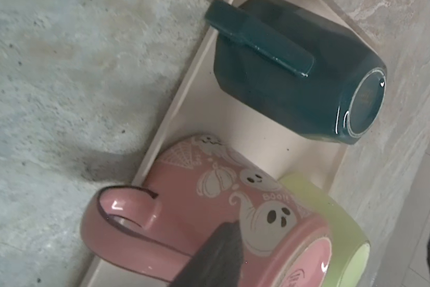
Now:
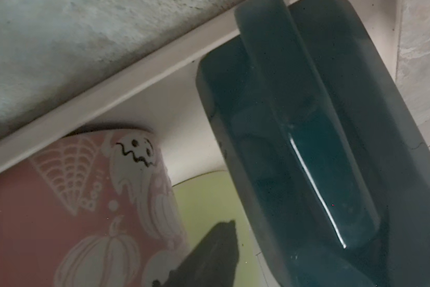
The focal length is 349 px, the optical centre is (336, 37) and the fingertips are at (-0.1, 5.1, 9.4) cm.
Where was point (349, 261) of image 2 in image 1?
[314, 85]
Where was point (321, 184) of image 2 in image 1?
[273, 54]
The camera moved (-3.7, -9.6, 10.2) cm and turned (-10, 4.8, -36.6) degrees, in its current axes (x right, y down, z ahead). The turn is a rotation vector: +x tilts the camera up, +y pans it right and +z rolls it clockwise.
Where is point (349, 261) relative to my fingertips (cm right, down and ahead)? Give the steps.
Same point in image 1: (314, 85)
Lens distortion: small
With the camera's turn undone = (314, 85) rotated by (10, -4.8, 36.6) degrees = (281, -4)
Parallax in y = -4 − 261 = -265 px
Pixels from centre = -4 − 37 = -41 px
Depth = (focal length × move down − pixels from centre × move ahead) ÷ parallax = (349 × (-9.6) − (-41) × 10.2) ÷ (-265) = (-3350.4 − (-418.2)) ÷ (-265) = -2932.2 ÷ (-265) = 11.1 cm
Right of the camera ≈ 0.4 cm
Down from the camera ≈ 6.6 cm
From the fingertips = (right, down, depth) − fingertips = (0.4, 6.6, 11.1) − (-0.1, 5.1, 9.4) = (0.5, 1.5, 1.7) cm
Between the fingers? no
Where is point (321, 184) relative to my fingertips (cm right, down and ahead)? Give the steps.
Same point in image 1: (273, 54)
Lens distortion: small
With the camera's turn undone = (273, 54) rotated by (10, -4.8, 36.6) degrees = (265, -55)
Parallax in y = -55 − 184 = -239 px
Pixels from centre = -55 − 37 = -92 px
Depth = (focal length × move down − pixels from centre × move ahead) ÷ parallax = (349 × (-9.6) − (-92) × 10.2) ÷ (-239) = (-3350.4 − (-938.4)) ÷ (-239) = -2412 ÷ (-239) = 10.1 cm
Right of the camera ≈ -0.4 cm
Down from the camera ≈ 3.9 cm
From the fingertips = (right, down, depth) − fingertips = (-0.4, 3.9, 10.1) − (-0.1, 5.1, 9.4) = (-0.3, -1.2, 0.7) cm
Between the fingers? maybe
